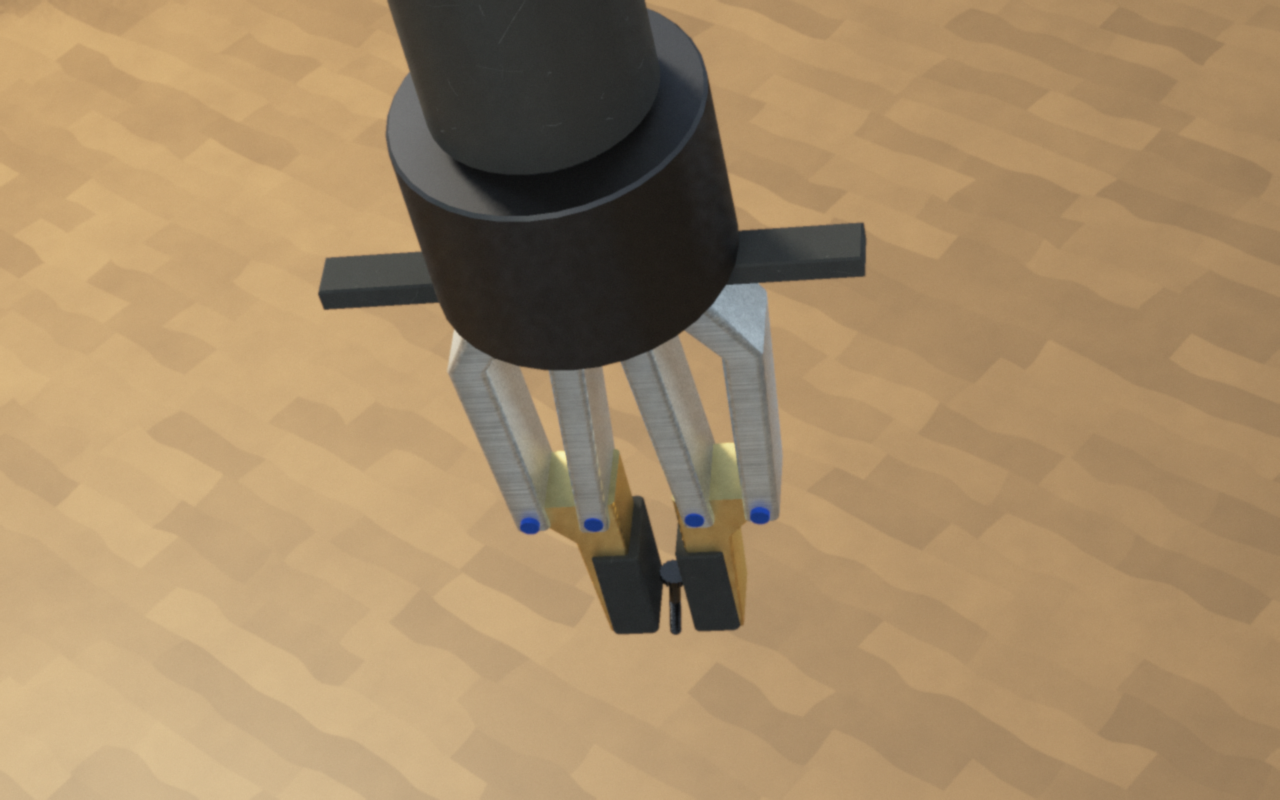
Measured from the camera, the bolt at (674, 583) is 2.0 feet away.
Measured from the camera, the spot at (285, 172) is 6.8 feet away.
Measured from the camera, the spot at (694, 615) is 2.0 feet away.
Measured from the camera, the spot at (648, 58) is 1.6 feet away.
